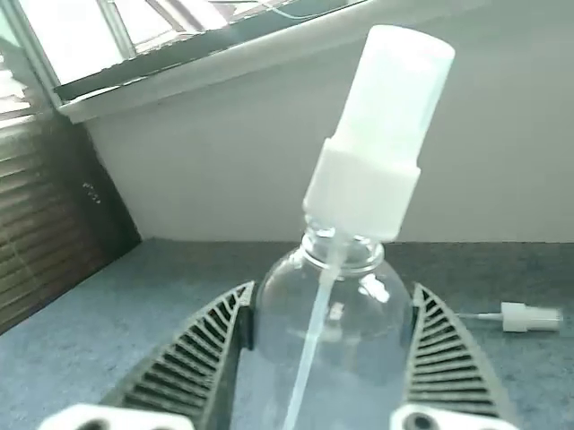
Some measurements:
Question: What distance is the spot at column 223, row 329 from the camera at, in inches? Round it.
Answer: Around 4in.

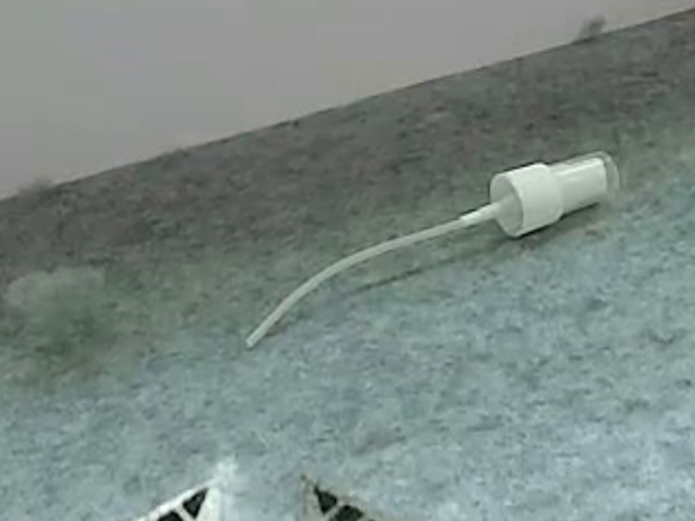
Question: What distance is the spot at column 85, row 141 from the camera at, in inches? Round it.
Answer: Around 18in.

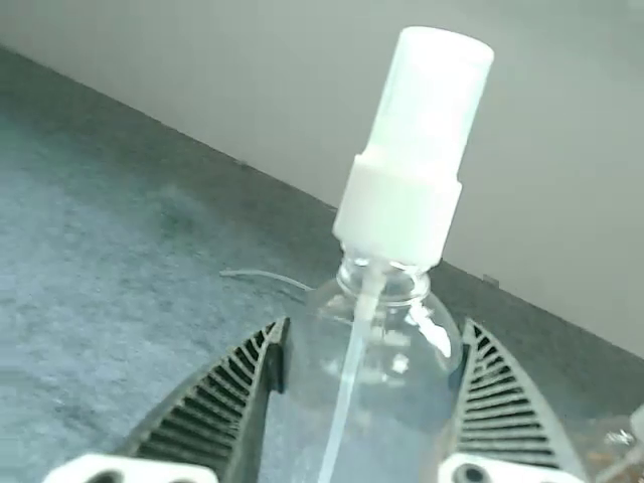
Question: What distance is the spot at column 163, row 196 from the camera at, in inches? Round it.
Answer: Around 16in.

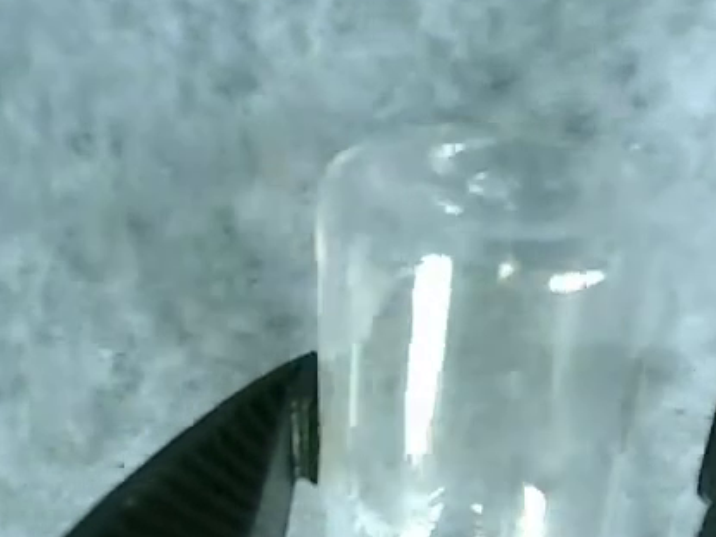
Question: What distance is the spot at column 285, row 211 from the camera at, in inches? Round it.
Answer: Around 5in.

